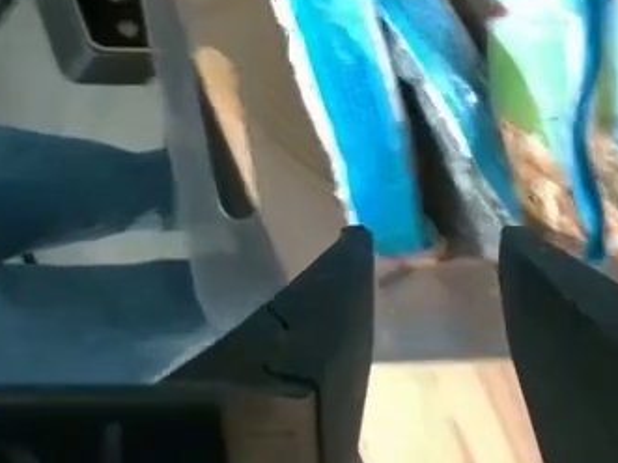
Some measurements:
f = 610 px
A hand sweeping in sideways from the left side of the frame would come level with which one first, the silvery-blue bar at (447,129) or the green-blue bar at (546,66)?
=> the silvery-blue bar
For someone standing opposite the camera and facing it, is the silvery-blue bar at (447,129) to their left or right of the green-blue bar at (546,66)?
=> right
